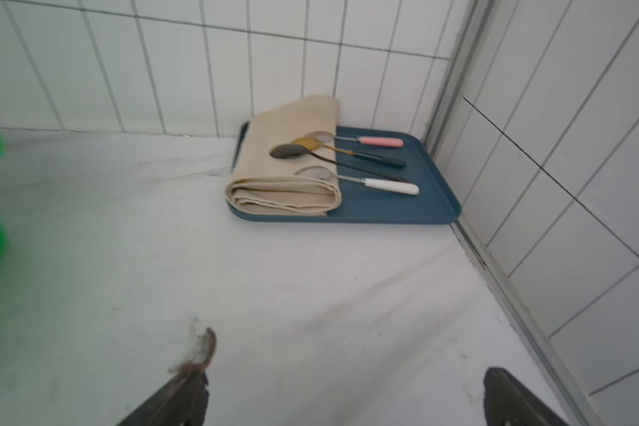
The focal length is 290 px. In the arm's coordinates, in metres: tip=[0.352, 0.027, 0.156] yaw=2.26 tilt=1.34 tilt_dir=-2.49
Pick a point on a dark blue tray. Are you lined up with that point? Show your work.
Dark blue tray: at (390, 210)
Where the gripper would land, going straight down: below the picture
Gap right in the picture ≈ 0.078 m
Gap up in the picture ≈ 0.270 m
Picture right, in the arm's axes = (cos(yaw), sin(yaw)) = (cos(2.26), sin(2.26)) = (-0.636, 0.772)
Picture up, in the arm's axes = (-sin(yaw), cos(yaw)) = (-0.772, -0.636)
Move = gap right × picture right + gap up × picture up = 0.078 × (-0.636, 0.772) + 0.270 × (-0.772, -0.636) = (-0.258, -0.112) m
New position = tip + move = (0.352, 0.027) + (-0.258, -0.112) = (0.094, -0.085) m
Length of the move = √((-0.258)² + (-0.112)²) = 0.281 m
Lined up (within 0.02 m)? 0.281 ≥ 0.02, so no
